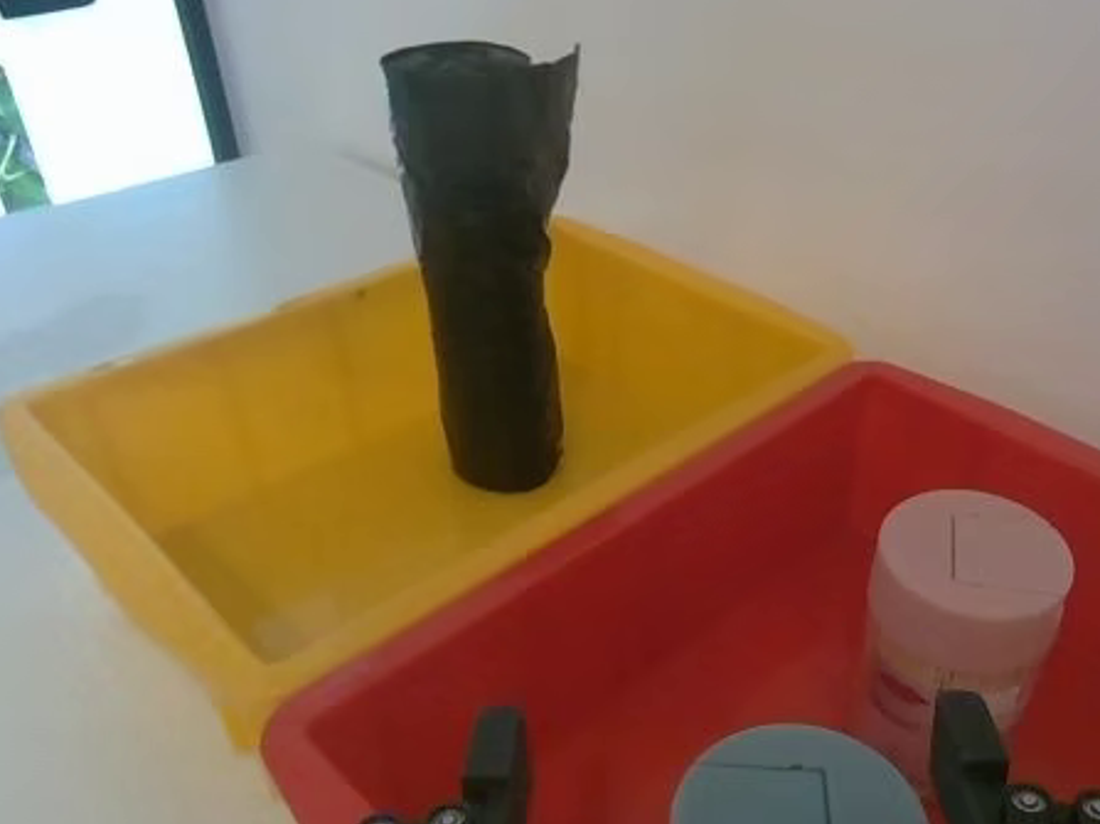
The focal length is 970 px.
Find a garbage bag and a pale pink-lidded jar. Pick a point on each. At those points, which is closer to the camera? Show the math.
Garbage bag: at (478, 114), depth ≈ 27.2 cm
Pale pink-lidded jar: at (970, 576), depth ≈ 23.9 cm
Depths: 23.9 < 27.2
Closer to the camera: pale pink-lidded jar
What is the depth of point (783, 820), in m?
0.185
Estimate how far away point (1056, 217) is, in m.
0.349
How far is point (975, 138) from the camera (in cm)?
35.7
